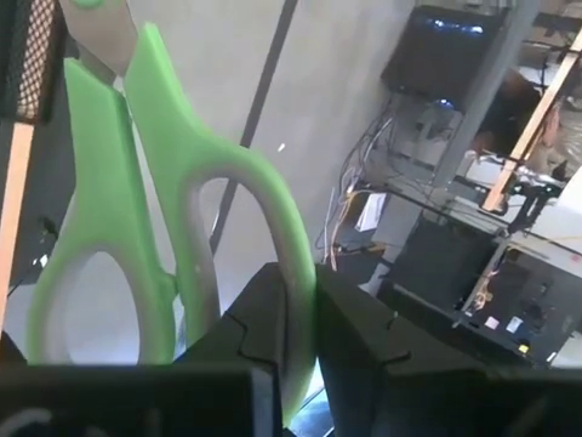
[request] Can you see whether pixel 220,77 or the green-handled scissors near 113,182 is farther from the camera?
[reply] Probably pixel 220,77.
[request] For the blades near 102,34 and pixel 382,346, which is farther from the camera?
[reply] The blades near 102,34 are more distant.
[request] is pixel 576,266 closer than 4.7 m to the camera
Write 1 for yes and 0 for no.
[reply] 1
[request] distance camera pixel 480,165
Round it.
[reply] I'd say 2.4 m.
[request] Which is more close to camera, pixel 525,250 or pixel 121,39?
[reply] Pixel 121,39 is nearer.
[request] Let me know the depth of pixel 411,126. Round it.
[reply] Pixel 411,126 sits about 2.6 m away.
